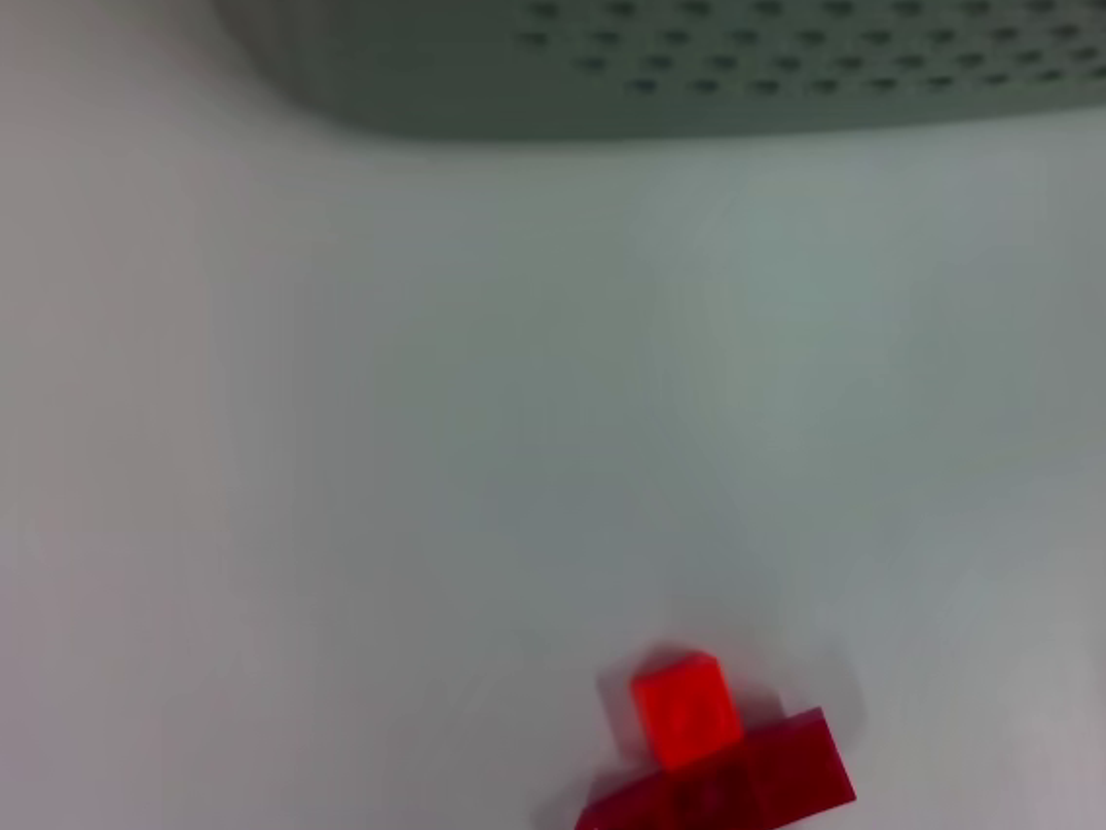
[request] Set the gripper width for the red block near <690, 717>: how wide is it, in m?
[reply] 0.016 m
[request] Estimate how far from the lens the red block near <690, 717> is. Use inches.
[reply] 8.3 in
